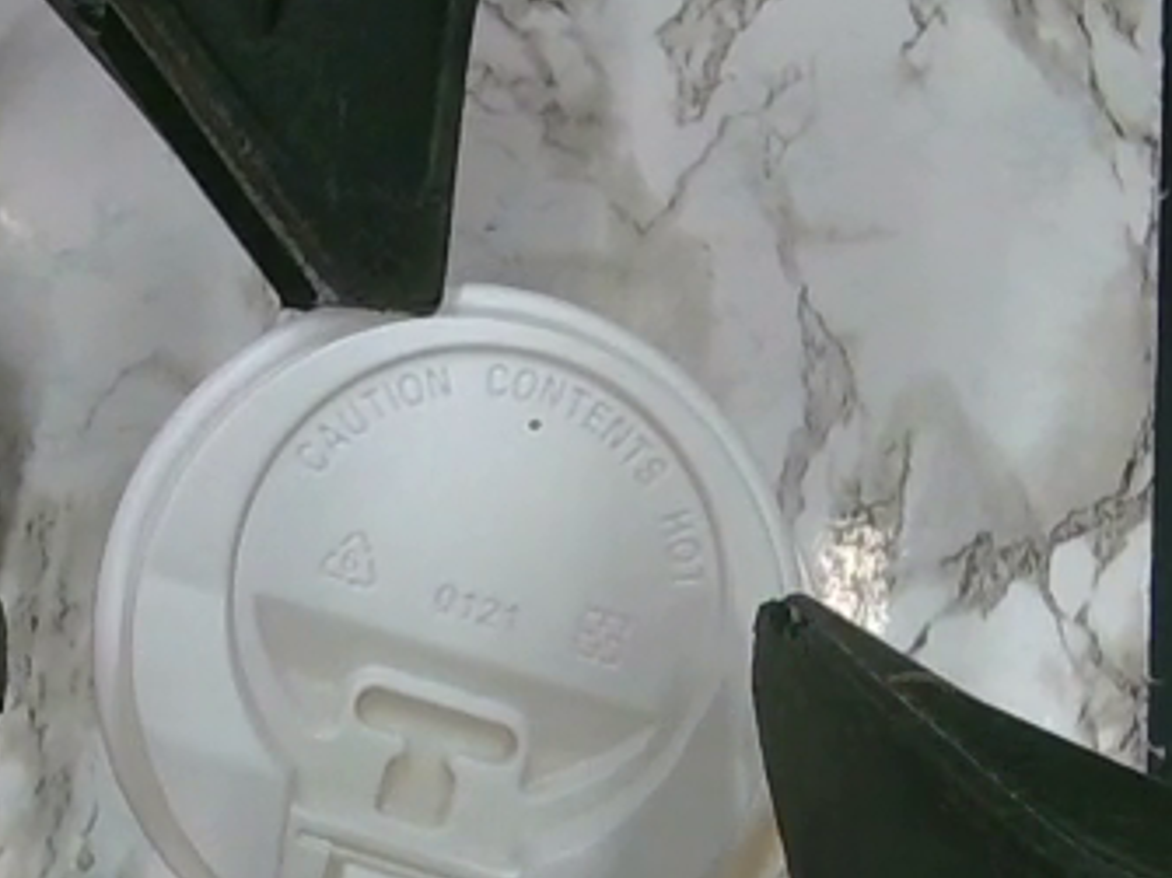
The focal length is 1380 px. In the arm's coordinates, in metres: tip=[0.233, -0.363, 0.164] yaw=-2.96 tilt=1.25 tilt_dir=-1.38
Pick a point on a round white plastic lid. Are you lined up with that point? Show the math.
Round white plastic lid: pixel (442, 568)
Going straight down, the gripper lands at: (380, 656)
Error right in the image ≈ 0.008 m
Error up in the image ≈ 0.011 m
Image right, in the arm's axes = (cos(yaw), sin(yaw)) = (cos(-2.96), sin(-2.96)) = (-0.984, -0.181)
Image up, in the arm's axes = (-sin(yaw), cos(yaw)) = (0.181, -0.984)
Move = error right × image right + error up × image up = 0.008 × (-0.984, -0.181) + 0.011 × (0.181, -0.984) = (-0.006, -0.012) m
New position = tip + move = (0.233, -0.363) + (-0.006, -0.012) = (0.227, -0.375) m
Length of the move = √((-0.006)² + (-0.012)²) = 0.013 m
Lined up (within 0.02 m)? 0.013 < 0.02, so yes
